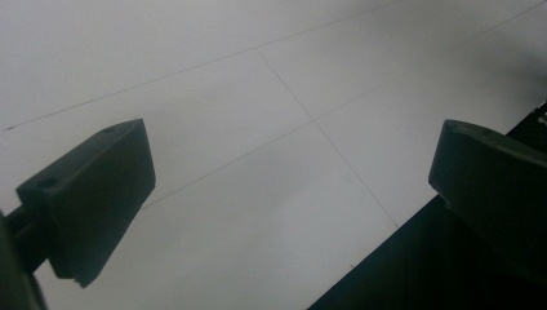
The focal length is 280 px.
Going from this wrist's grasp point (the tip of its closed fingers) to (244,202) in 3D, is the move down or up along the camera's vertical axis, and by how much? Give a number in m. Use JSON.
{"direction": "down", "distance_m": 0.037}

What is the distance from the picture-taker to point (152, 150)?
0.653ft

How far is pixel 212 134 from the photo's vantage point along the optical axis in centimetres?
21.5

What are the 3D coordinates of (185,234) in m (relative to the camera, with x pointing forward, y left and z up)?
(0.178, 0.056, -0.050)

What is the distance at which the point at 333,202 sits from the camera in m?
0.210

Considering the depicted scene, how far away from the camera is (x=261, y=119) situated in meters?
0.231

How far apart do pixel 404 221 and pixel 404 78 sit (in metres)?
0.156

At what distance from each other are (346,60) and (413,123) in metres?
0.091

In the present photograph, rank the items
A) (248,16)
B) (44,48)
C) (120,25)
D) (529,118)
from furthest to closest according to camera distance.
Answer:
(529,118) → (248,16) → (120,25) → (44,48)

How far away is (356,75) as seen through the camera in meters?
0.278

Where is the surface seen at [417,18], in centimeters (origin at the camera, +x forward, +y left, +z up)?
(34.8, -18.0, 17.1)

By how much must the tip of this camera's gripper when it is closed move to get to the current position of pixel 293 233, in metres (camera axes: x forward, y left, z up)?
(0.086, -0.009, -0.058)

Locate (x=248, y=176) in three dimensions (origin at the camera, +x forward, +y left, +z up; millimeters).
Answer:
(205, 19, -15)

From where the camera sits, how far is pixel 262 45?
27.0cm

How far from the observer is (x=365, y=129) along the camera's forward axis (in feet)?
0.816

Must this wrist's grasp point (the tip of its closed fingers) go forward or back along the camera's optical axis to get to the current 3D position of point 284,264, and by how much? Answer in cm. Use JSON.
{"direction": "forward", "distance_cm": 7.5}

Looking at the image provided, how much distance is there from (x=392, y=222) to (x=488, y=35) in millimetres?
321

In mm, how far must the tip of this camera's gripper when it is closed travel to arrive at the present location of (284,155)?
112

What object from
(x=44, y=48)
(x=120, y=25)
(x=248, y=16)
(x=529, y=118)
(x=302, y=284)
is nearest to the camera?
(x=302, y=284)

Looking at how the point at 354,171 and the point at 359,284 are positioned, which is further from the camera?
the point at 354,171

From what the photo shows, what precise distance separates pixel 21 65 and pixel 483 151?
286mm

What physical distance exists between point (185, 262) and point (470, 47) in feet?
1.308

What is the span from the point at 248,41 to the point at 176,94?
92mm

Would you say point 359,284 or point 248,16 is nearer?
point 359,284

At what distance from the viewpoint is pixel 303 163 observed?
220 millimetres

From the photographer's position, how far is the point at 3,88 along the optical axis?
197mm
